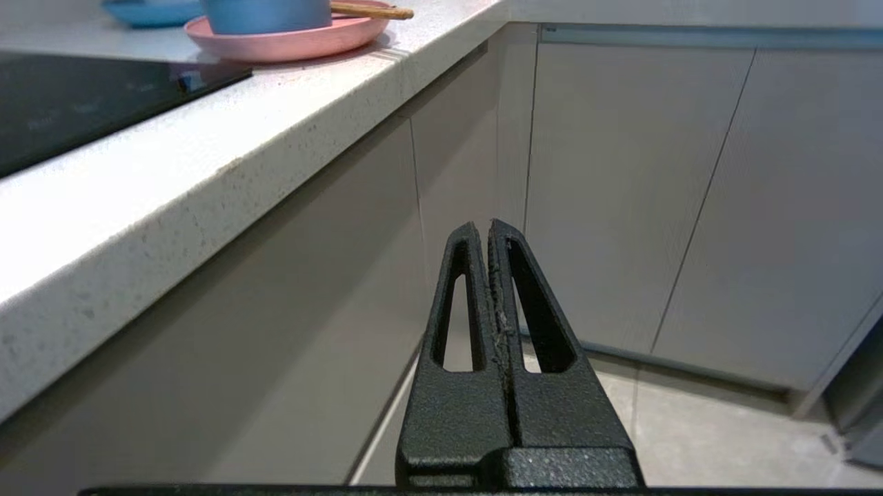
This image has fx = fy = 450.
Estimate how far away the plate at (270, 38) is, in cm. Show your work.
Physical span ≈ 15.6 cm
Endpoints: (193, 40), (375, 37)
Span in the image = sqrt((375 - 193)^2 + (40 - 37)^2) = 182 px
Depth = focal length * physical span / span in the image = 450 * 15.6 / 182 = 38.6 cm
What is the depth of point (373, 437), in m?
0.555
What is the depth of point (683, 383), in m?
1.034
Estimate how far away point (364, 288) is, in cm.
46.7
